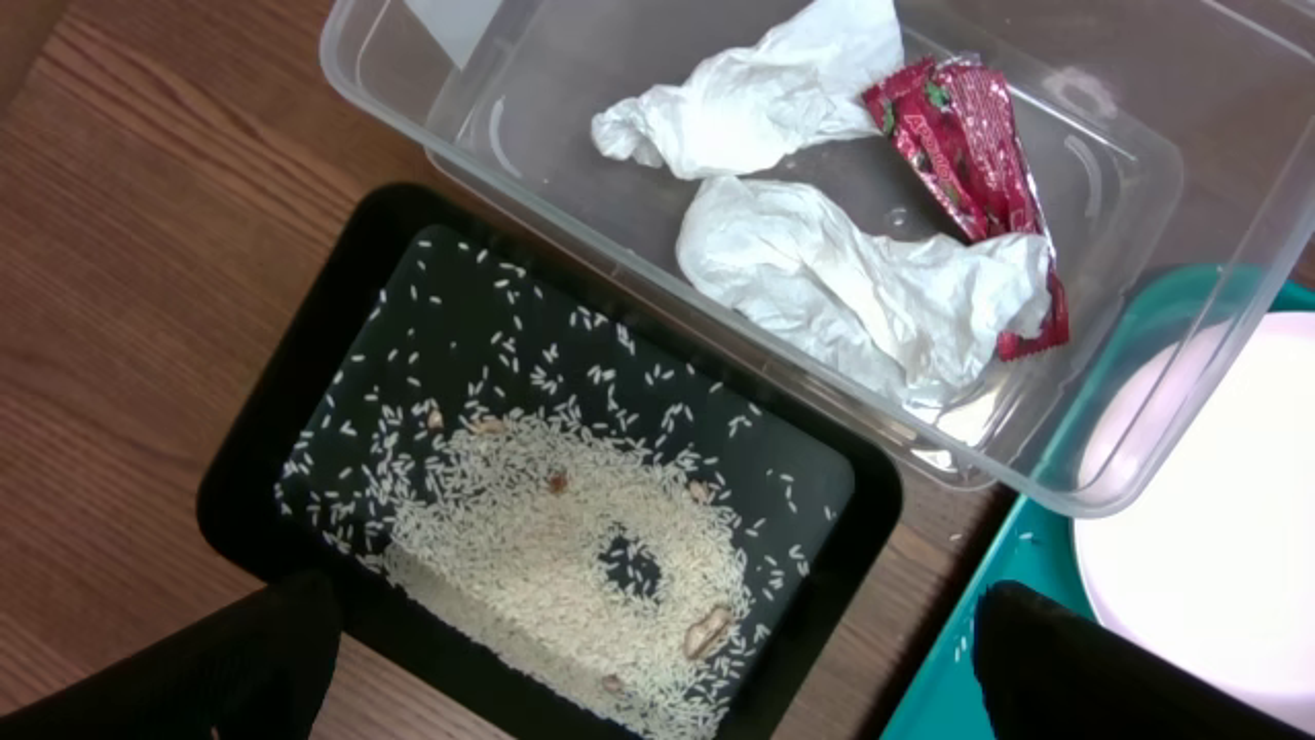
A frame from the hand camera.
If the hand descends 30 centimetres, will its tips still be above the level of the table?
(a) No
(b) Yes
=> a
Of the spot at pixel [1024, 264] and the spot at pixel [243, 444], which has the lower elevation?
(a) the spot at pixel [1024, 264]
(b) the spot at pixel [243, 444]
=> b
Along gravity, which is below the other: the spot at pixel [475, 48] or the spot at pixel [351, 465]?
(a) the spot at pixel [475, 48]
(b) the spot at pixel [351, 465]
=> b
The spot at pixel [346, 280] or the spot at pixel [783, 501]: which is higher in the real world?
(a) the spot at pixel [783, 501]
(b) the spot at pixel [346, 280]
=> b
